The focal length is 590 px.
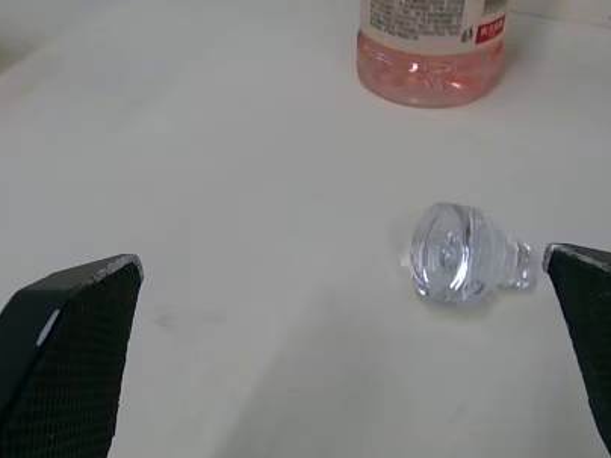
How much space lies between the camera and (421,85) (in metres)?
0.243

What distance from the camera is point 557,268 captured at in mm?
103

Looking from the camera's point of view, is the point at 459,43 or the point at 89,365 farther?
the point at 459,43

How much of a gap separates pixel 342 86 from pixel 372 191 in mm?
74

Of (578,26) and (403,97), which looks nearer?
(403,97)

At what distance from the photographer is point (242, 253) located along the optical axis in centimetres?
18.4

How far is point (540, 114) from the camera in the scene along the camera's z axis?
23.9 cm

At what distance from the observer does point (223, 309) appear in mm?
169

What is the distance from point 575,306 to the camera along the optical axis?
97mm

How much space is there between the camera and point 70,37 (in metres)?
0.308

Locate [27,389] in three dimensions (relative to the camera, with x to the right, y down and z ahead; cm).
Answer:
(-2.9, 1.7, 6.0)

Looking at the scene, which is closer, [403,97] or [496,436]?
[496,436]

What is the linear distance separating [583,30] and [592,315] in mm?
245

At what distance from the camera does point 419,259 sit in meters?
0.178

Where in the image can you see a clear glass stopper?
(457, 254)

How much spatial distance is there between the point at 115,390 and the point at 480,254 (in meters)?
0.119

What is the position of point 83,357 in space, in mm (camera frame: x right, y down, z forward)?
(-28, 16, 75)

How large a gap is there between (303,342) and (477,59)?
0.143 meters
